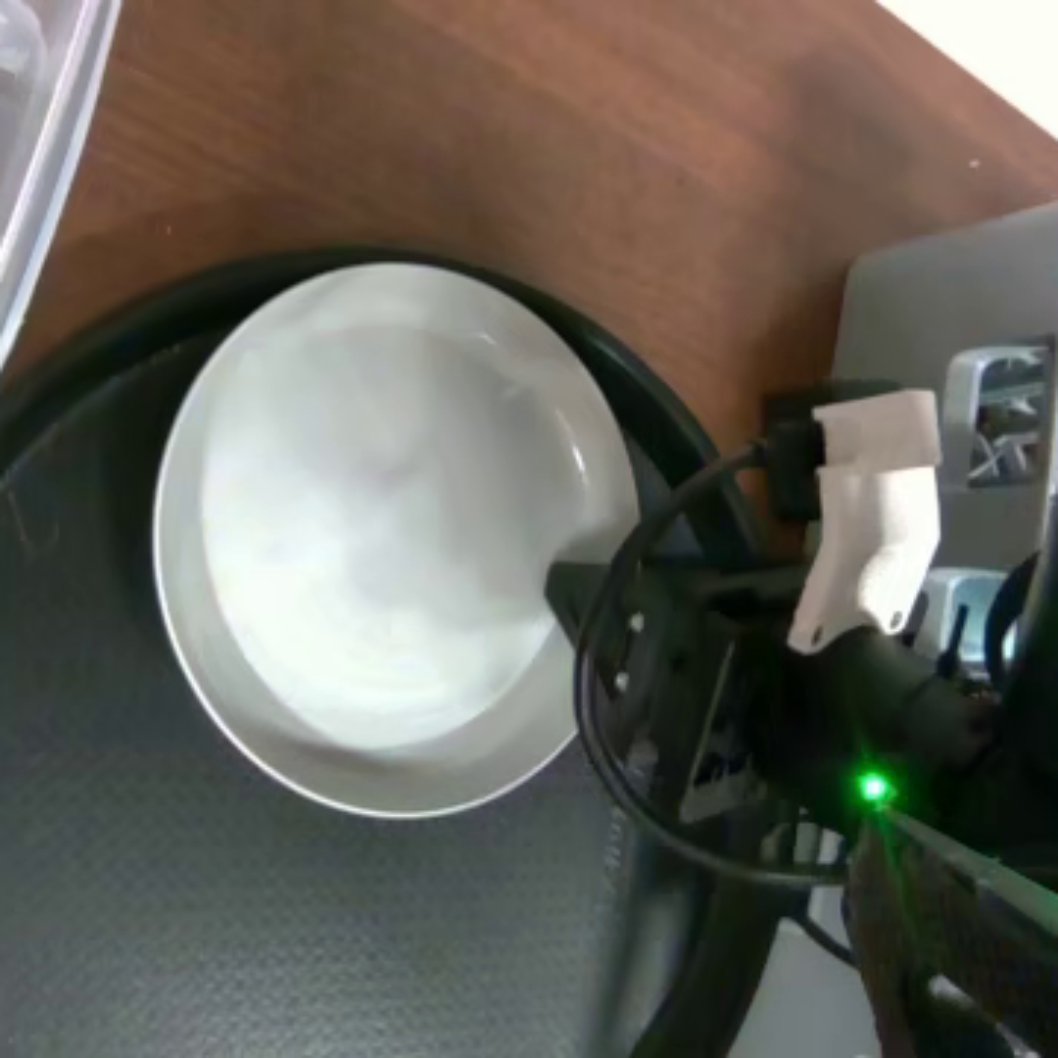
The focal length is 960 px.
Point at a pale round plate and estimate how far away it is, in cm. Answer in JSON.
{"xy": [395, 459], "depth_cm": 34.4}
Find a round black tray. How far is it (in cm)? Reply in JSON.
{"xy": [186, 915], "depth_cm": 30.1}
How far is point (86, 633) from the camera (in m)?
0.29
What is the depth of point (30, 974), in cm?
27.9
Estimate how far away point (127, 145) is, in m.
0.31
